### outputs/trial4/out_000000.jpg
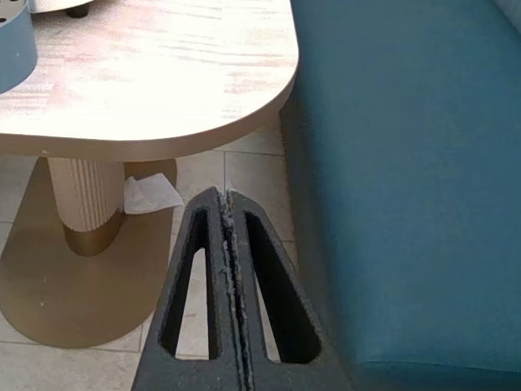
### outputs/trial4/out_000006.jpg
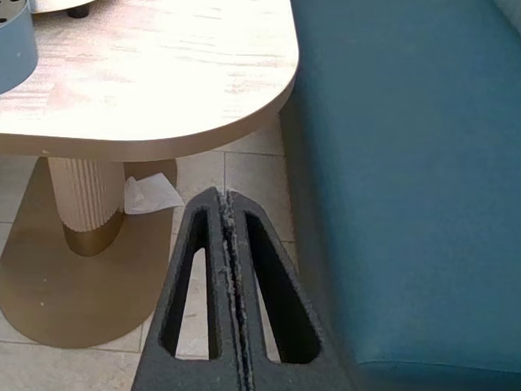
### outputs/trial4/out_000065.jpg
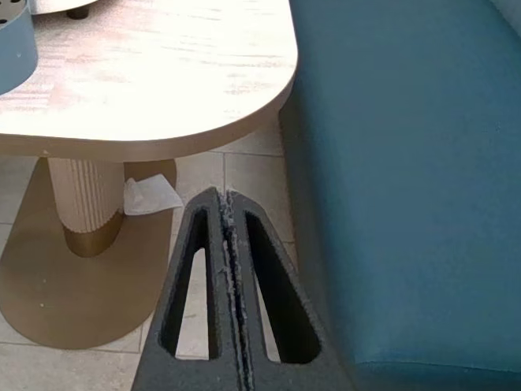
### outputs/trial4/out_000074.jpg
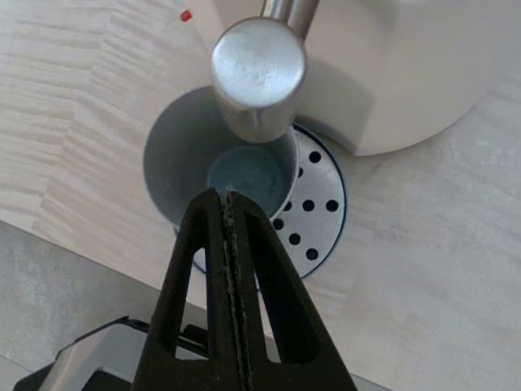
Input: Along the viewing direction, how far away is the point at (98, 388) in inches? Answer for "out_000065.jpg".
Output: 36.4
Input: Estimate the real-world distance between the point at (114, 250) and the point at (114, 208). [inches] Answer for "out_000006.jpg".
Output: 4.6
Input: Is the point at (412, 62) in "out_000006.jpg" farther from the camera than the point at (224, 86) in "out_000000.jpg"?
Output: yep
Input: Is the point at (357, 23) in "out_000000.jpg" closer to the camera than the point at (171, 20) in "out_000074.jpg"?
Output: nope
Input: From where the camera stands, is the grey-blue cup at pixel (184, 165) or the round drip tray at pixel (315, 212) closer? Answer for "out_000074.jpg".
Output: grey-blue cup
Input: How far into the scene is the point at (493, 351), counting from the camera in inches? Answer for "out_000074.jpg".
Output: 14.1
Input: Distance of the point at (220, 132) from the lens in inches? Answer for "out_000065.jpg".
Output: 14.6
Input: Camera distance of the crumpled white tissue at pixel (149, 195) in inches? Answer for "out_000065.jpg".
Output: 49.4
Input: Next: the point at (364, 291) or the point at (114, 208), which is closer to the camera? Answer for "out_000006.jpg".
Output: point at (364, 291)
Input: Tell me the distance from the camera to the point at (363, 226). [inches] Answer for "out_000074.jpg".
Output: 15.0
